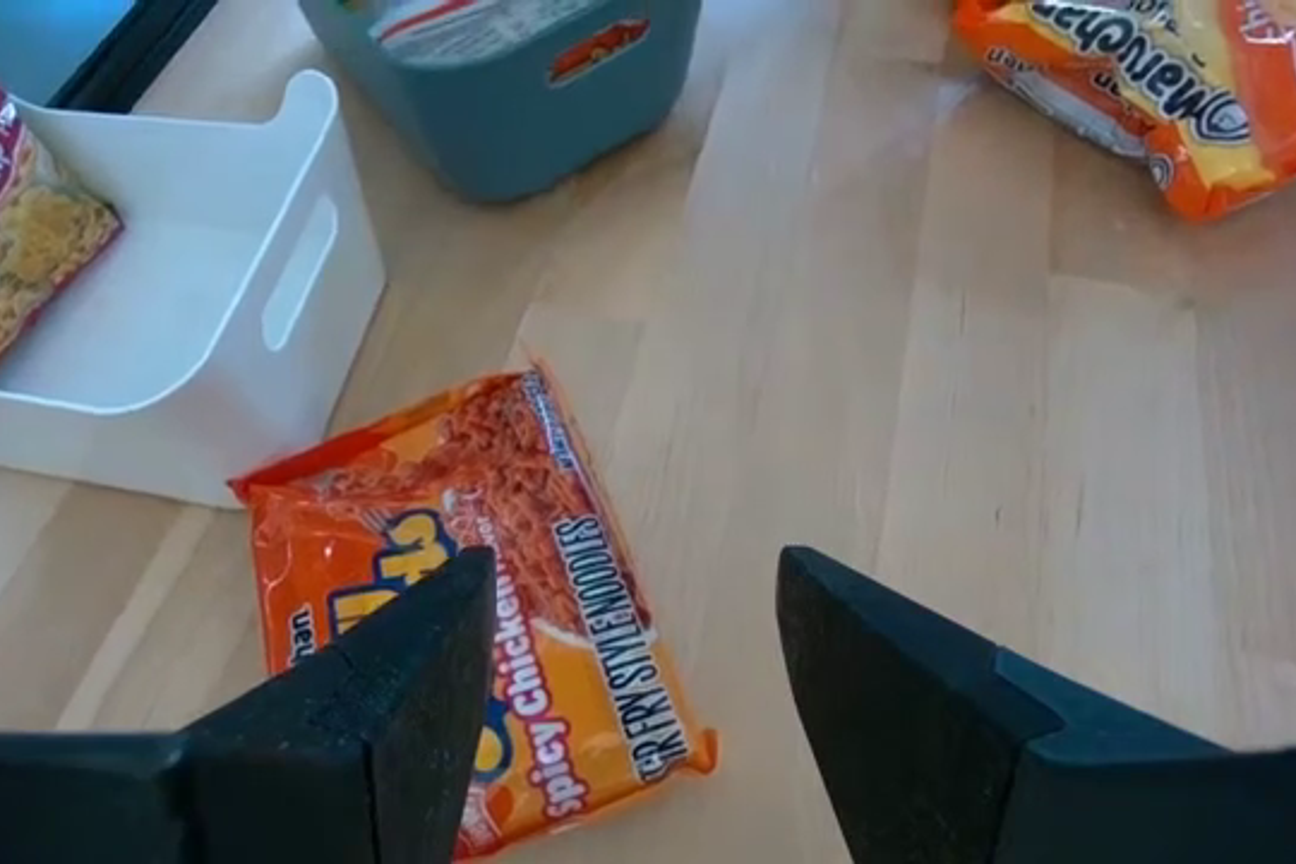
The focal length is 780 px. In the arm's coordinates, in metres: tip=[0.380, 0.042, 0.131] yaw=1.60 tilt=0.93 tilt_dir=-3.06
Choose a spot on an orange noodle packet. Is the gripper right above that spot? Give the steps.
Orange noodle packet: at (1186, 73)
Going straight down, the gripper lands at: (635, 738)
Error right in the picture ≈ 0.210 m
Error up in the picture ≈ 0.219 m
Picture right, in the arm's axes = (cos(yaw), sin(yaw)) = (cos(1.60), sin(1.60)) = (-0.029, 1.000)
Picture up, in the arm's axes = (-sin(yaw), cos(yaw)) = (-1.000, -0.029)
Move = error right * picture right + error up * picture up = 0.210 * (-0.029, 1.000) + 0.219 * (-1.000, -0.029) = (-0.225, 0.204) m
Target = tip + move = (0.380, 0.042) + (-0.225, 0.204) = (0.155, 0.246) m
Distance to move = sqrt((-0.225)^2 + 0.204^2) = 0.304 m
Lined up (within 0.02 m)? 0.304 >= 0.02, so no
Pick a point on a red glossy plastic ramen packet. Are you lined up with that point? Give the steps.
Red glossy plastic ramen packet: at (462, 476)
Going straight down, the gripper lands at: (635, 738)
Error right in the picture ≈ -0.049 m
Error up in the picture ≈ 0.076 m
Picture right, in the arm's axes = (cos(yaw), sin(yaw)) = (cos(1.60), sin(1.60)) = (-0.029, 1.000)
Picture up, in the arm's axes = (-sin(yaw), cos(yaw)) = (-1.000, -0.029)
Move = error right * picture right + error up * picture up = -0.049 * (-0.029, 1.000) + 0.076 * (-1.000, -0.029) = (-0.075, -0.051) m
Target = tip + move = (0.380, 0.042) + (-0.075, -0.051) = (0.305, -0.009) m
Distance to move = sqrt((-0.075)^2 + (-0.051)^2) = 0.091 m
Lined up (within 0.02 m)? 0.091 >= 0.02, so no
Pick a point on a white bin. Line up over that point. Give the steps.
White bin: at (140, 344)
Going straight down, the gripper lands at: (635, 738)
Error right in the picture ≈ -0.193 m
Error up in the picture ≈ 0.162 m
Picture right, in the arm's axes = (cos(yaw), sin(yaw)) = (cos(1.60), sin(1.60)) = (-0.029, 1.000)
Picture up, in the arm's axes = (-sin(yaw), cos(yaw)) = (-1.000, -0.029)
Move = error right * picture right + error up * picture up = -0.193 * (-0.029, 1.000) + 0.162 * (-1.000, -0.029) = (-0.156, -0.198) m
Target = tip + move = (0.380, 0.042) + (-0.156, -0.198) = (0.224, -0.156) m
Distance to move = sqrt((-0.156)^2 + (-0.198)^2) = 0.252 m
Lined up before moving (within 0.02 m)? 0.252 >= 0.02, so no
